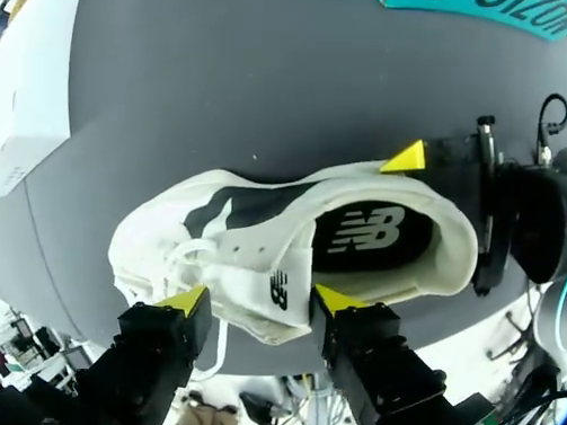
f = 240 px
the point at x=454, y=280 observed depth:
0.10 metres
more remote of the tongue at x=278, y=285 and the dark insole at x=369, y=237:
the dark insole
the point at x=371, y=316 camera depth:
0.08 metres
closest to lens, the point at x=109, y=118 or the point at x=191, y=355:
the point at x=191, y=355
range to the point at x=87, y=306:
0.28 metres
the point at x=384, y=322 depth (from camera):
0.08 metres
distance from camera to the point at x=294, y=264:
0.11 metres
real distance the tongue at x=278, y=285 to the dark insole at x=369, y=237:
0.09 metres
